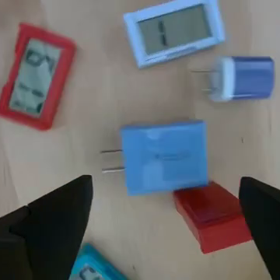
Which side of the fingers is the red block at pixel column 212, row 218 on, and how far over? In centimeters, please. right by 3 centimeters
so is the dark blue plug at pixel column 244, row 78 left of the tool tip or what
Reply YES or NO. NO
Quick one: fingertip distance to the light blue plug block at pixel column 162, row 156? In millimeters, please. 53 millimeters
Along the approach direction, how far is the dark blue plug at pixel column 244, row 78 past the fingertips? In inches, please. 3 inches
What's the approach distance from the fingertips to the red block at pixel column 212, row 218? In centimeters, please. 2 centimeters
